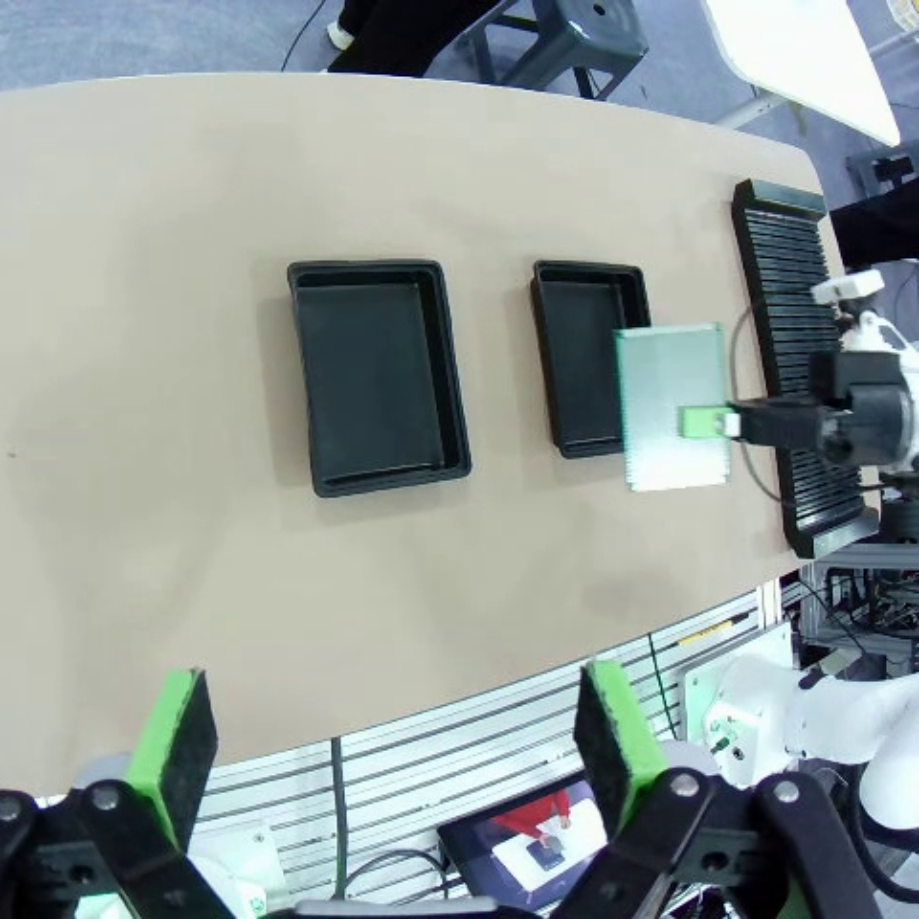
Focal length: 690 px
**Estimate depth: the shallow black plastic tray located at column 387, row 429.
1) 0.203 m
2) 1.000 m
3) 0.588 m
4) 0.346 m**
3

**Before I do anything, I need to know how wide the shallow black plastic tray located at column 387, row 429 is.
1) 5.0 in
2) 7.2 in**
1

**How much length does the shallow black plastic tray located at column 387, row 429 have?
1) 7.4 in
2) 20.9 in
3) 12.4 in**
1

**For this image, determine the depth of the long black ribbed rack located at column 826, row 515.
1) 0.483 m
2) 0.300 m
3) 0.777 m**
3

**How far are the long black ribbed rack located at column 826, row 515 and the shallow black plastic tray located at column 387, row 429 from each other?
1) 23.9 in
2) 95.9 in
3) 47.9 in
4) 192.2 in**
1

